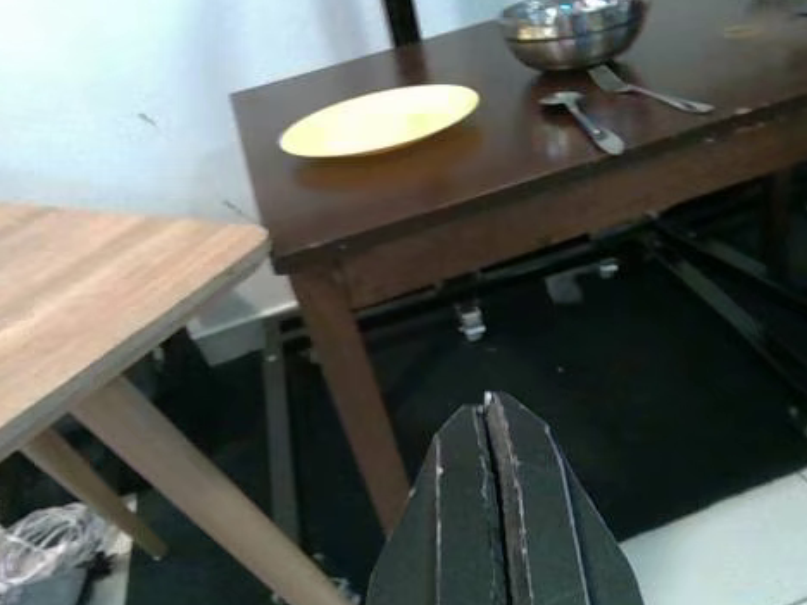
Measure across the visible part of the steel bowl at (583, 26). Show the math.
Actual span: about 14.2 cm
Endpoints: (508, 42), (645, 14)
Span in pixels = sqrt((645 - 508)^2 + (42 - 14)^2) = 140 px
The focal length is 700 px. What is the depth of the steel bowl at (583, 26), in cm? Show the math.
Distance from the camera = focal length * actual span / span in pixels = 700 * 14.2 / 140 = 71.0 cm
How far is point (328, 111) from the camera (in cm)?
79.3
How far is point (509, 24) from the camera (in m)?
0.757
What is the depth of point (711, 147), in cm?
57.5
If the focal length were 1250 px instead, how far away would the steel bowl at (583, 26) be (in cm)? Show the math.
Distance from the camera = focal length * actual span / span in pixels = 1250 * 14.2 / 140 = 126.8 cm
